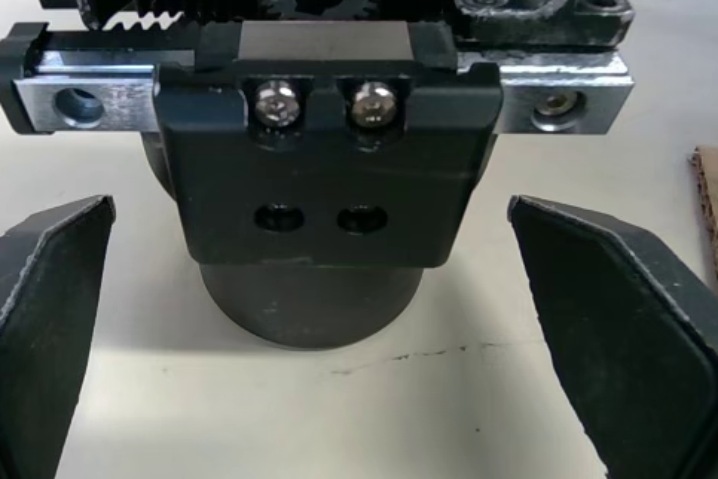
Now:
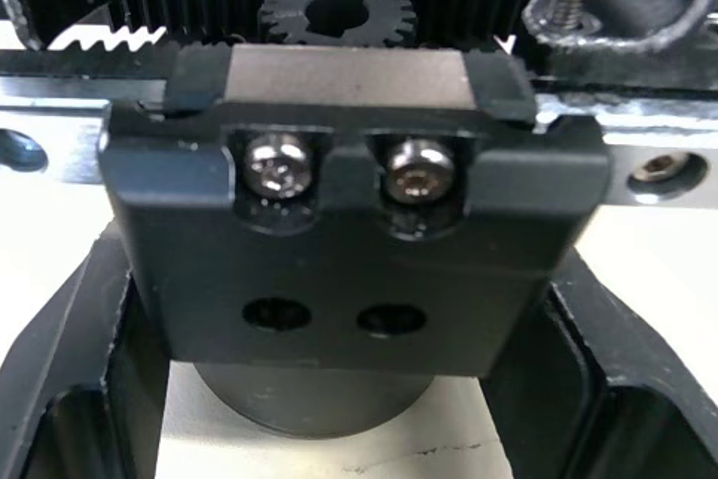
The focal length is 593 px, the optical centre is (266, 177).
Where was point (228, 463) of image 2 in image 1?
[239, 370]
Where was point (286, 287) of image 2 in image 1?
[283, 196]
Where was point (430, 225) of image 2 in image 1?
[383, 141]
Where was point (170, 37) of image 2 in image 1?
[189, 19]
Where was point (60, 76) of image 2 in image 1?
[111, 49]
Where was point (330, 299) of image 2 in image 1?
[315, 205]
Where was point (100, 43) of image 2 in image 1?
[138, 24]
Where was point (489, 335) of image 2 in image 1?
[431, 231]
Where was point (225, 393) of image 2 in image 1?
[235, 313]
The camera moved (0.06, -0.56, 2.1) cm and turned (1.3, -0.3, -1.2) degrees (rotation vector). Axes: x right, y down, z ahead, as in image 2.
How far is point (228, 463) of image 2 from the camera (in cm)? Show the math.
In image 1: (239, 370)
Lens distortion: small
Without the rotation = (239, 370) rotated by (-1.3, 0.3, 1.2) degrees = (238, 384)
Disparity in y = 384 - 463 = -79 px
Pixels from centre = 384 - 177 = 207 px
Depth = (focal length * move down - pixels from centre * move ahead) / disparity = (593 * (-0.56) - 207 * 2.1) / (-79) = (-332.08 - 434.7) / (-79) = -766.78 / (-79) = 9.7 cm
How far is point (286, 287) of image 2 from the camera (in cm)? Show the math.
In image 1: (283, 196)
Lens distortion: small
Without the rotation = (283, 196) rotated by (-1.3, 0.3, 1.2) degrees = (286, 210)
Disparity in y = 210 - 287 = -77 px
Pixels from centre = 210 - 177 = 33 px
Depth = (focal length * move down - pixels from centre * move ahead) / disparity = (593 * (-0.56) - 33 * 2.1) / (-77) = (-332.08 - 69.3) / (-77) = -401.38 / (-77) = 5.2 cm
